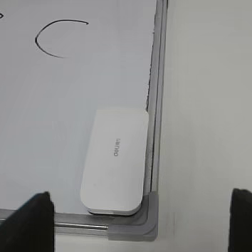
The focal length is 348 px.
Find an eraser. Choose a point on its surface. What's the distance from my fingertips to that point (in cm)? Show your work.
Where the fingertips would meet: at (141, 215), depth ~ 12.1 cm
Eraser: at (115, 160), depth ~ 37.8 cm
Ahead = object depth - fingertip depth = 37.8 - 12.1 = 25.7 cm
Right of the fingertips ~ -3.0 cm
Down from the fingertips ~ -0.6 cm
Total distance = sqrt(ahead**2 + right**2 + down**2) = sqrt(25.7**2 + (-3.0)**2 + (-0.6)**2) = 25.9 cm
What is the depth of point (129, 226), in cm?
34.4
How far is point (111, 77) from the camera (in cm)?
47.4
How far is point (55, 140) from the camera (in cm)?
41.2
